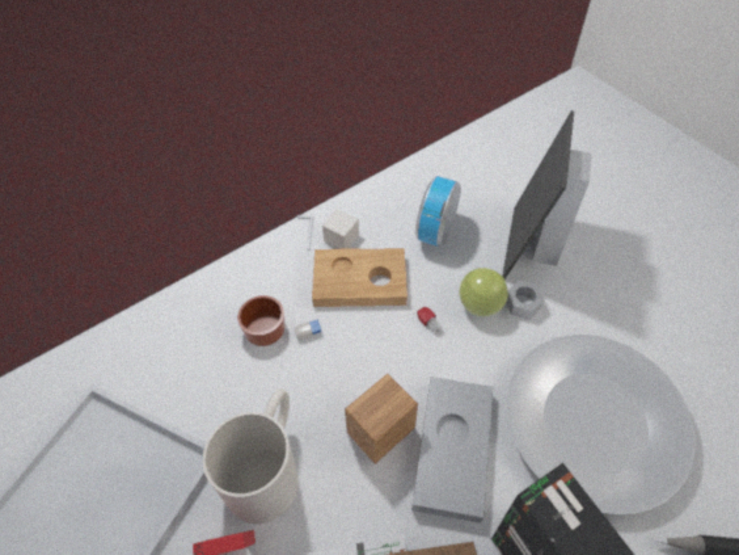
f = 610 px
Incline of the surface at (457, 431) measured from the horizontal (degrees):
1
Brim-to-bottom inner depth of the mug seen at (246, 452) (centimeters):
9
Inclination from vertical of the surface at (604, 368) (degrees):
68
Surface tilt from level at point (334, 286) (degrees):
0
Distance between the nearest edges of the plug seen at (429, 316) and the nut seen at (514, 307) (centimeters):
9
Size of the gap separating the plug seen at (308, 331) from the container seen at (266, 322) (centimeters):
1
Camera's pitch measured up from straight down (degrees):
35
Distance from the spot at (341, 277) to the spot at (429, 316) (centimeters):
12
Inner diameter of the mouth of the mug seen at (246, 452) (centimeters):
7
